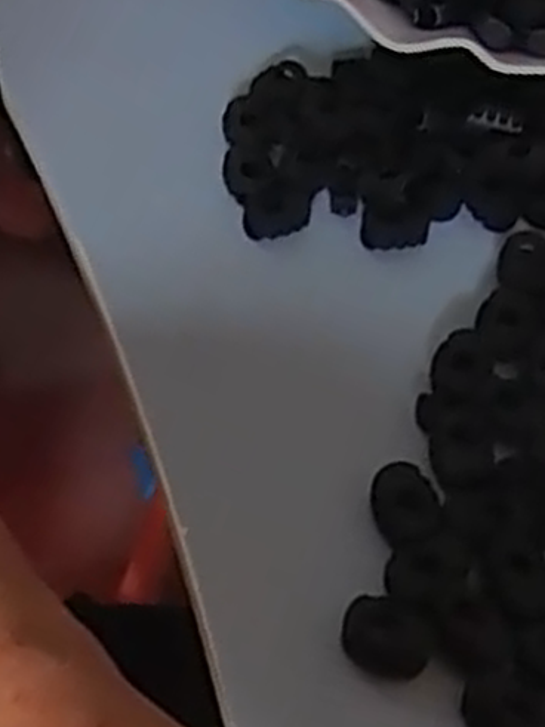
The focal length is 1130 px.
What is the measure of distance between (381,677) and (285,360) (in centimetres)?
9.6

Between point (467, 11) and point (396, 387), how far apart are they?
0.144 m

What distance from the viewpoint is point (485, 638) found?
277mm

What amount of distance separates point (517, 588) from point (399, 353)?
77 millimetres

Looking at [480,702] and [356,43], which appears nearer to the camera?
[480,702]

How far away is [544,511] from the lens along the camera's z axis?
29.4cm

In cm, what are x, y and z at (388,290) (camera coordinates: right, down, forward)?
(3.6, -2.2, 34.4)

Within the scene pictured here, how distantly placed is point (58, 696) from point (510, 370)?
16.5 cm

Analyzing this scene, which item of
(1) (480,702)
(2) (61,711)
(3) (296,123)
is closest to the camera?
(2) (61,711)

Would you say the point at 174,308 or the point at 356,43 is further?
the point at 356,43

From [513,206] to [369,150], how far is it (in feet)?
0.163

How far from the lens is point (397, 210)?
1.146ft

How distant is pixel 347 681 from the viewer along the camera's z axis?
10.87 inches

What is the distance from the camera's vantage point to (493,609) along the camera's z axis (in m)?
0.280

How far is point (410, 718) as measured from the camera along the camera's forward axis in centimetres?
27.1

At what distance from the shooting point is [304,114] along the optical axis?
0.374m

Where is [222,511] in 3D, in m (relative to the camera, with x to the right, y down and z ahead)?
(-0.013, 0.039, 0.306)

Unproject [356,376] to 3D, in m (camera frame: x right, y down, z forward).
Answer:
(0.024, 0.004, 0.325)

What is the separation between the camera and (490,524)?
28.8 cm

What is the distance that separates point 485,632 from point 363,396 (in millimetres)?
75

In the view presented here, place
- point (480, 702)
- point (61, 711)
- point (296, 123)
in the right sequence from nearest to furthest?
1. point (61, 711)
2. point (480, 702)
3. point (296, 123)

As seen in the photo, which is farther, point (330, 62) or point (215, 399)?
point (330, 62)

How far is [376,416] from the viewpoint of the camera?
317mm
